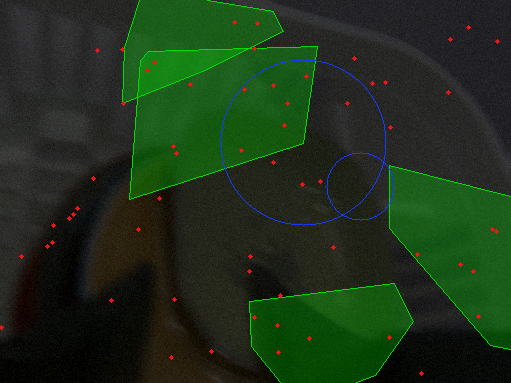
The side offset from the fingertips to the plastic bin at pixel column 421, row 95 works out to 0.155m right.
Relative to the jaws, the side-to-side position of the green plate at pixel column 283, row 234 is 0.045m right.
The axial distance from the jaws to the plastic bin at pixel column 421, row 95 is 0.173m.
